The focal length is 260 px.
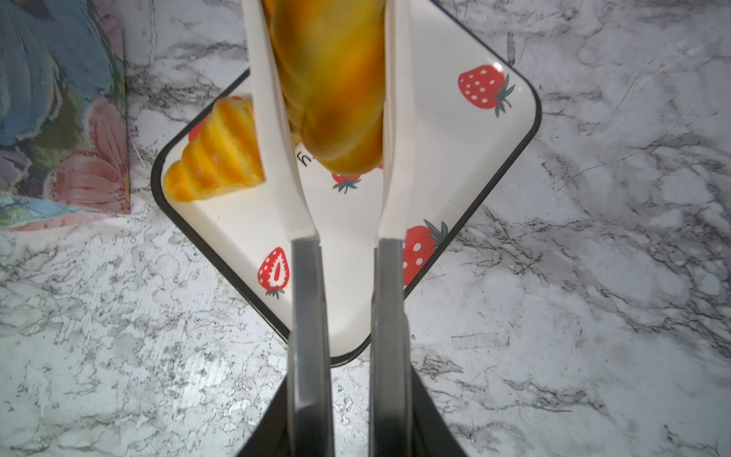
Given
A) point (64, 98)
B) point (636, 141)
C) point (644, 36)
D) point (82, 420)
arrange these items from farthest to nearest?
point (644, 36) > point (636, 141) > point (82, 420) > point (64, 98)

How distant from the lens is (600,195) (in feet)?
0.922

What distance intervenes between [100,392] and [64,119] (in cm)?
22.5

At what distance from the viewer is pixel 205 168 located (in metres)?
0.227

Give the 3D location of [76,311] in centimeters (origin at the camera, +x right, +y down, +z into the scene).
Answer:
(-26.5, 8.2, 24.3)

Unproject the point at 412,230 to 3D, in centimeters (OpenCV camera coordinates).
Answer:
(6.0, 1.1, 26.4)

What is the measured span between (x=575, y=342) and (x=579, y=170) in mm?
172

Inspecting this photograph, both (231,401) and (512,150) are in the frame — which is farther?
(512,150)

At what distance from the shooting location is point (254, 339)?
24.5cm

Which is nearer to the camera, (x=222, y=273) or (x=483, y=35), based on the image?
(x=222, y=273)

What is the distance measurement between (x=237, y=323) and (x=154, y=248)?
0.109 meters

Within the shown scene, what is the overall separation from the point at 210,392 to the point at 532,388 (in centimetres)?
30.7

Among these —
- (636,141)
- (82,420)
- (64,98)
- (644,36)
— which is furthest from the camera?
(644,36)

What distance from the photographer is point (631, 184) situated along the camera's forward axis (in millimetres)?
284

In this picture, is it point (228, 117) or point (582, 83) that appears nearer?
point (228, 117)

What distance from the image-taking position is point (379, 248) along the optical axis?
2.62 inches

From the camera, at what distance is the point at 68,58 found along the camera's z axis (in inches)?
8.19

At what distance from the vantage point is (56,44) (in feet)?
0.657

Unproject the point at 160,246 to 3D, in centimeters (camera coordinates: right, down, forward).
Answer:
(-19.4, 2.6, 25.5)

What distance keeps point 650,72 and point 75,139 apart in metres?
0.600

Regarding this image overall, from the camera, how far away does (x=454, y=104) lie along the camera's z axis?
0.287 metres

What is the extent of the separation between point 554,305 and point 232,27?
45.3cm

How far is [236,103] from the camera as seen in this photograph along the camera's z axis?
23.0cm
